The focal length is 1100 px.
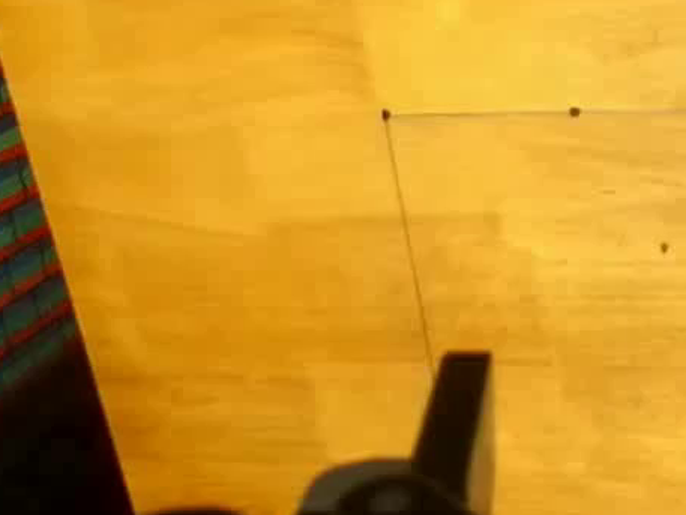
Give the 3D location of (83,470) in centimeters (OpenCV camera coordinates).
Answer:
(-21.5, 18.2, 101.8)

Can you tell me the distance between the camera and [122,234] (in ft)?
2.271

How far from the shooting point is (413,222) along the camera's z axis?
616 millimetres

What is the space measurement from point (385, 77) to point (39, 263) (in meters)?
0.632

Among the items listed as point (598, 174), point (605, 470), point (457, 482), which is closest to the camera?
point (457, 482)

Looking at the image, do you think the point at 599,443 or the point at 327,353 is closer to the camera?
the point at 599,443

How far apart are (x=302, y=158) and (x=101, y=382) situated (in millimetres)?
225

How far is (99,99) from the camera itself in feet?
2.153

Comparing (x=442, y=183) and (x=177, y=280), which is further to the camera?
(x=177, y=280)

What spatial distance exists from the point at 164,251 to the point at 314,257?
0.094m

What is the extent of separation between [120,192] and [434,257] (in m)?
0.189

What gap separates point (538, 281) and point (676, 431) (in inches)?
4.78

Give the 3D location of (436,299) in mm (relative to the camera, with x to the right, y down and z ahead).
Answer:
(53, 24, 633)

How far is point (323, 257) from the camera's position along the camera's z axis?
2.125 ft

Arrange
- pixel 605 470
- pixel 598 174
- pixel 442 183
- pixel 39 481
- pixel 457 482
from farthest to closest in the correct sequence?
pixel 39 481
pixel 605 470
pixel 442 183
pixel 598 174
pixel 457 482

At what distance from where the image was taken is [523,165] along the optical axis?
57.7cm

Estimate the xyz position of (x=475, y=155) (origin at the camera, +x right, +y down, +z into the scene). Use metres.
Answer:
(0.070, -0.054, 0.585)

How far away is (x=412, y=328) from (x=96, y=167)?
0.202 m

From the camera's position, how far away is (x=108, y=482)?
40.10 inches

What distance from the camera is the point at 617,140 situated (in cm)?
55.1

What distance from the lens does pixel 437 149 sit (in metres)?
0.591

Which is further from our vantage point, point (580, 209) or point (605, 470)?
point (605, 470)

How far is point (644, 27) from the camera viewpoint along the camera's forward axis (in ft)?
1.709
